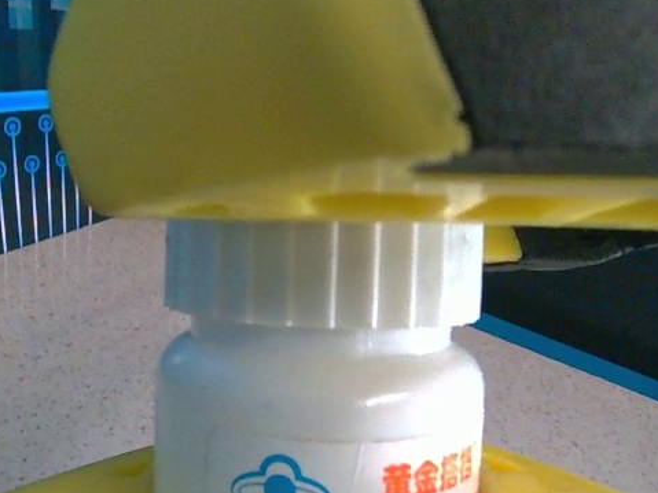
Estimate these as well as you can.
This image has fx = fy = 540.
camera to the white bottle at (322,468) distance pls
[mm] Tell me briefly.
In this image, the depth of the white bottle at (322,468) is roughly 51mm.
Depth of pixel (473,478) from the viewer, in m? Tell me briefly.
Pixel (473,478) lies at roughly 0.064m from the camera.
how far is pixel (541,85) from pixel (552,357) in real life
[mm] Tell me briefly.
The distance of pixel (552,357) from pixel (541,85) is about 603mm.
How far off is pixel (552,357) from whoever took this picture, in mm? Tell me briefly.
Along the camera's viewing axis, pixel (552,357) is 572mm out.
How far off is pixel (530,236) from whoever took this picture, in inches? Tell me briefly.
The camera is separated from pixel (530,236) by 3.7in.
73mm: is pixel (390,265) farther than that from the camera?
No.
